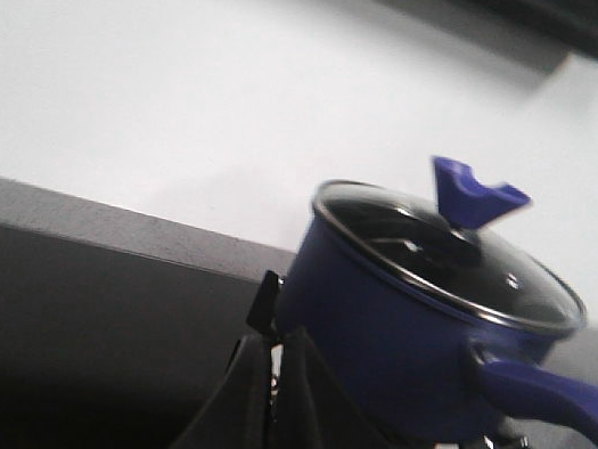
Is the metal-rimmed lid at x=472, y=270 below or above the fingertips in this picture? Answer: In the picture, the metal-rimmed lid at x=472, y=270 is above the fingertips.
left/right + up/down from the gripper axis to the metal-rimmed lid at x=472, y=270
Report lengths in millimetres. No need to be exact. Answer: Move 108 mm right and 63 mm down.
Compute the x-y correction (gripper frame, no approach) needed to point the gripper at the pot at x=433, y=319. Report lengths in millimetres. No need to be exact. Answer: Shift 77 mm right and 70 mm down.
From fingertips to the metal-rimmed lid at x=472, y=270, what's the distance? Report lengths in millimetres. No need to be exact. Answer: Estimated at 217 mm.
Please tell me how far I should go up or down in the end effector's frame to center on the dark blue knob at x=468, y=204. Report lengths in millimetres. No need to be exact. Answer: Go 30 mm down.
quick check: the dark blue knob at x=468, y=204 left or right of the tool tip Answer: Right, judging by the image.
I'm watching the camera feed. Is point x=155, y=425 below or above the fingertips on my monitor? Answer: In the photo, point x=155, y=425 is below the fingertips.
